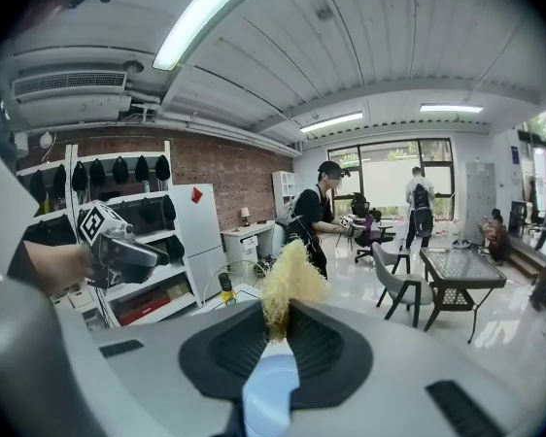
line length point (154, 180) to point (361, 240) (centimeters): 322.9
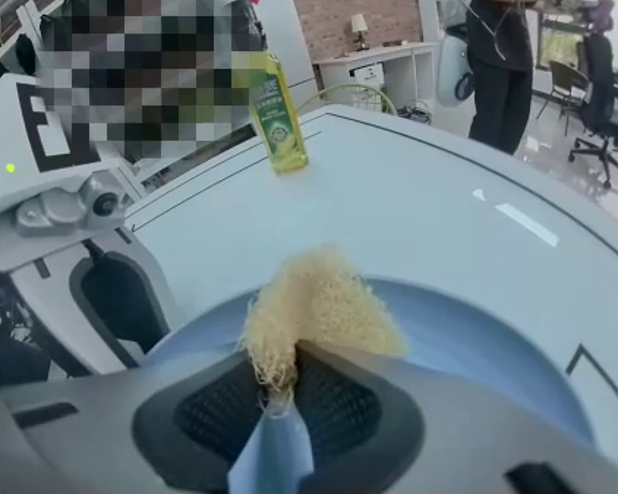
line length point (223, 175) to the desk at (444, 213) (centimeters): 31.8
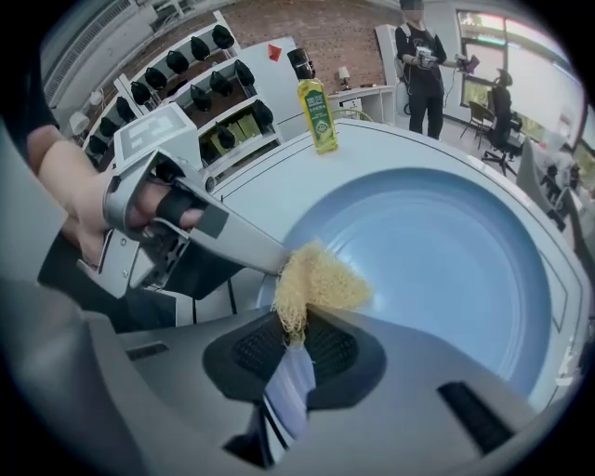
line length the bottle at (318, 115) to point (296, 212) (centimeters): 19.7
